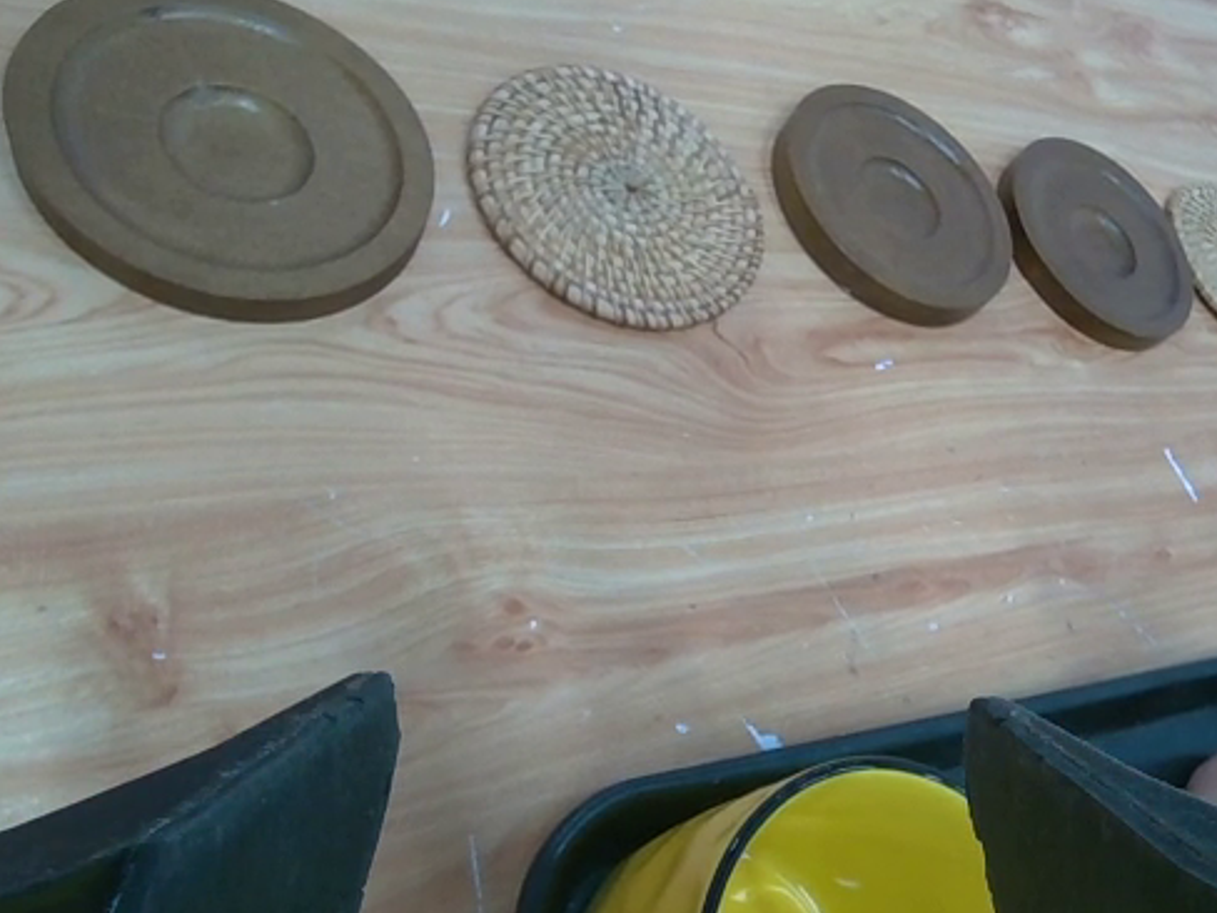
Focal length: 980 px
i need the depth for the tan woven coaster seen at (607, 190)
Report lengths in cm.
Somewhere near 32.9 centimetres.
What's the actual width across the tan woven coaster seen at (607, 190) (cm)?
About 10.5 centimetres.
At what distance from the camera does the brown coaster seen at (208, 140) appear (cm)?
27.0 centimetres from the camera.
